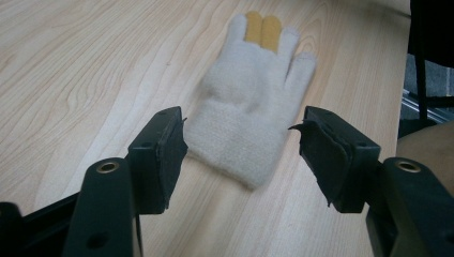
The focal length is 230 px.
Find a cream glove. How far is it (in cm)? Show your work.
Location: (254, 81)
Endpoints: (203, 78), (295, 115)
Size in the image = √((295 - 203)² + (115 - 78)²) = 99 px
Real size ≈ 9.3 cm
Distance = focal length · real size / size in the image = 230 · 9.3 / 99 = 21.6 cm
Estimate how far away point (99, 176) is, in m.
0.068
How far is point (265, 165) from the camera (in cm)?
18.6
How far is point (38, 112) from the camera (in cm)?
18.4
